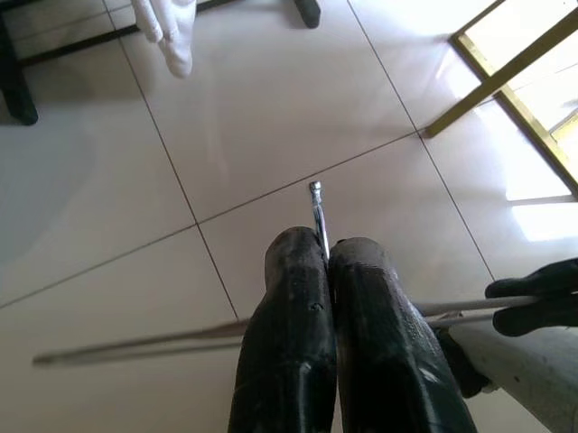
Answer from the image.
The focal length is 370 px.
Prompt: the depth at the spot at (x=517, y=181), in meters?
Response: 0.843

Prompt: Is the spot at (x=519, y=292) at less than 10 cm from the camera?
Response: no

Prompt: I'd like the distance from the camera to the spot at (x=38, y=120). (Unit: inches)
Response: 32.0

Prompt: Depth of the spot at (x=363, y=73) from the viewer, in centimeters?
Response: 85.4

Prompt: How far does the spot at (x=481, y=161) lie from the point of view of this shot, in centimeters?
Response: 84.2

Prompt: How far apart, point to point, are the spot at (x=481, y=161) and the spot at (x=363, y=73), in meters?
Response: 0.345

